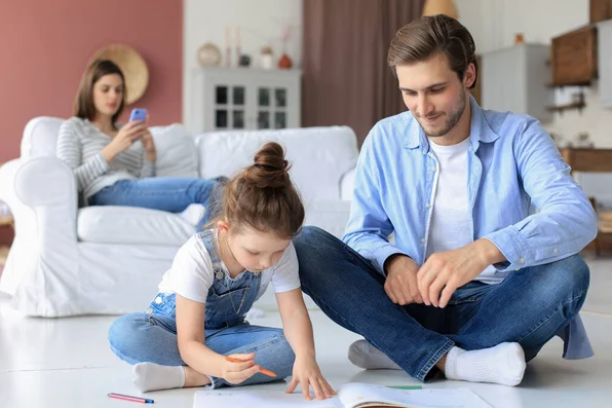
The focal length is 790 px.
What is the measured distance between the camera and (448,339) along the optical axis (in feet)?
5.57

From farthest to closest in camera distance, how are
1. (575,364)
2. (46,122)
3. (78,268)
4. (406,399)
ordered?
(46,122) > (78,268) > (575,364) > (406,399)

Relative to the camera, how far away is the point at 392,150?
1.82 meters

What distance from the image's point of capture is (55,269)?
9.49 feet

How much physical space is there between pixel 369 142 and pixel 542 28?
520 centimetres

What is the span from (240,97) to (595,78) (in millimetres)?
2646

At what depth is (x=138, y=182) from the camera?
10.5 feet

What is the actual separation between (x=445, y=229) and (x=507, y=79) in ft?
16.4

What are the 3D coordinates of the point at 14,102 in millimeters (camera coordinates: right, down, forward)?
(-2176, -760, 5900)

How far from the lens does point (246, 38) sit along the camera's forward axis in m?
6.54

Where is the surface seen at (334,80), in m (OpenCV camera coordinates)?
(0.24, -1.04, 6.68)

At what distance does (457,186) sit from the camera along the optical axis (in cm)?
176

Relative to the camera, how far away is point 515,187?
67.5 inches

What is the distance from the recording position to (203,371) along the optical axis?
156 centimetres

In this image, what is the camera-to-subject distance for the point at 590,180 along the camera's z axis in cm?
578

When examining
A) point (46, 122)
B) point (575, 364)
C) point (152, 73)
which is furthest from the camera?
point (152, 73)

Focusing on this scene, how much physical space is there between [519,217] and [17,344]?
4.73 ft

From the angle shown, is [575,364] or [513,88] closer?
[575,364]

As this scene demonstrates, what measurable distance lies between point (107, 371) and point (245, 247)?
610 millimetres

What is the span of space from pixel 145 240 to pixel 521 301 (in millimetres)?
1700

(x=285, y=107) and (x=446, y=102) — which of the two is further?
(x=285, y=107)

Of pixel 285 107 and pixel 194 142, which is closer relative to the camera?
pixel 194 142

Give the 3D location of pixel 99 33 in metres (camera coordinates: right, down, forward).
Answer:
(-1.60, -1.32, 6.10)
